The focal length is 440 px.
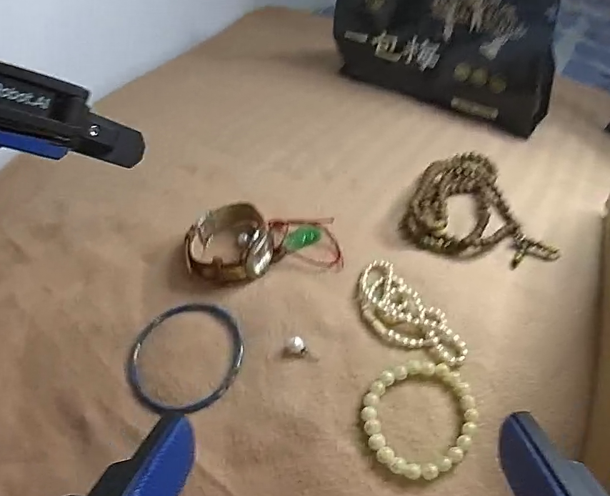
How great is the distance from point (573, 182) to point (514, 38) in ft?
0.453

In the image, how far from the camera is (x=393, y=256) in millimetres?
271

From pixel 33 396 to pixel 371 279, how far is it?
0.738 ft

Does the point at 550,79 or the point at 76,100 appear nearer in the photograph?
the point at 76,100

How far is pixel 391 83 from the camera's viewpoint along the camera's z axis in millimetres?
435

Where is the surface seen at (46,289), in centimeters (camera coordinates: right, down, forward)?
(-19.3, 2.5, 28.5)

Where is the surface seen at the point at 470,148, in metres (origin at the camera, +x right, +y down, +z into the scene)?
(0.141, -0.089, 0.356)

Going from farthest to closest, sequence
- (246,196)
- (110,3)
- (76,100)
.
(110,3) → (246,196) → (76,100)

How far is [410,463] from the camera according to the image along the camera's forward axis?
17.6 cm

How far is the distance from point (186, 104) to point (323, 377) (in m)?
0.355

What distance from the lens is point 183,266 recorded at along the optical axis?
0.284 metres

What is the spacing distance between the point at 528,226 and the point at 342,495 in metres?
0.219

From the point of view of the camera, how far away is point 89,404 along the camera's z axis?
218 millimetres

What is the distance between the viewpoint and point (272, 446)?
19.4 centimetres

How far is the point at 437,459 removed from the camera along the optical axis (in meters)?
0.179

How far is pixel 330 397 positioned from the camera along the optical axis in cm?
20.9

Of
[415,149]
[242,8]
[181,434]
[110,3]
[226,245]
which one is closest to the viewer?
[181,434]

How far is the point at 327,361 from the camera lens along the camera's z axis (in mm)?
223

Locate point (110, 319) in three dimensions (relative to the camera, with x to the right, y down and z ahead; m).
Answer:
(-0.125, 0.042, 0.259)

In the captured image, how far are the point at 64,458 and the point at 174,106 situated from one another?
0.370 meters

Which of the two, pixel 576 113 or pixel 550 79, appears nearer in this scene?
pixel 550 79

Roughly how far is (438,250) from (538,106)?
206 mm

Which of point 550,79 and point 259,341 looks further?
point 550,79
